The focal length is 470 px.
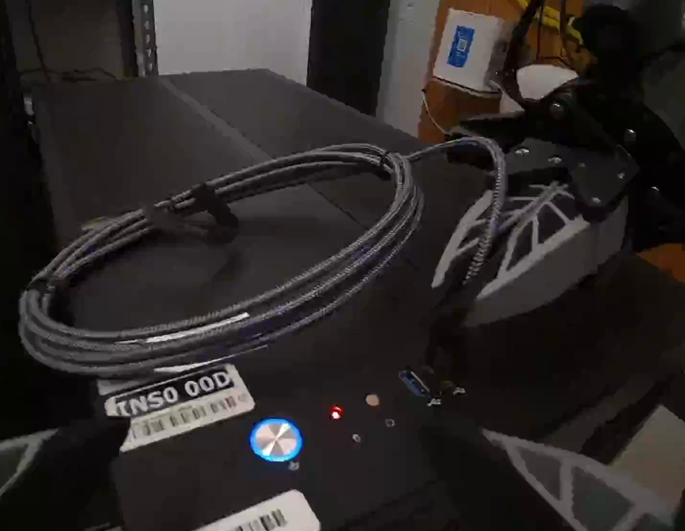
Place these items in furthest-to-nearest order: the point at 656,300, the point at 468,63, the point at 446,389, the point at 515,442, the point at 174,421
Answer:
the point at 468,63
the point at 656,300
the point at 446,389
the point at 174,421
the point at 515,442

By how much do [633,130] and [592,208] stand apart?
46 millimetres

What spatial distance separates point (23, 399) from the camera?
18.92 inches

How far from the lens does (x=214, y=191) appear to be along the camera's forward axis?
269 millimetres

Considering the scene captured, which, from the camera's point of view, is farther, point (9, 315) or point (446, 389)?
point (9, 315)

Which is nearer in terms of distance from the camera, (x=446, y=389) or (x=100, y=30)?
(x=446, y=389)

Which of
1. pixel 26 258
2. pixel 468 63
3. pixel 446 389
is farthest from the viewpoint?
pixel 468 63

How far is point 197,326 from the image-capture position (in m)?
0.177

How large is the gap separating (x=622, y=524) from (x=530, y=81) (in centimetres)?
122.6

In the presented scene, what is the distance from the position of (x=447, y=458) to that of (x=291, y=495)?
0.196ft

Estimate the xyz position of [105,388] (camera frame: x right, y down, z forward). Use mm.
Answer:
(-88, 46, 160)

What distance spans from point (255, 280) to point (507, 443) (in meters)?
0.162

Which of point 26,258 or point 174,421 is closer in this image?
point 174,421

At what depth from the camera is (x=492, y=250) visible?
174mm

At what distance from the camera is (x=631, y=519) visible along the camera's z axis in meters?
0.065

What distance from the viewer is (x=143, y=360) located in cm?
16.6

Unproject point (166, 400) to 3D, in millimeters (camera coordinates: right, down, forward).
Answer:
(-64, 49, 161)

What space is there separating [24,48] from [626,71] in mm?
1634

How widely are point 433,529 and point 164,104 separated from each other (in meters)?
0.477

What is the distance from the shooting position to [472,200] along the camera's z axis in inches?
13.67

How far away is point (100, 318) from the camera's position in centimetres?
19.1

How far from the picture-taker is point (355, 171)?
295 millimetres

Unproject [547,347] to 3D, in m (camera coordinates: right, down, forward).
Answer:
(0.095, 0.037, 0.218)
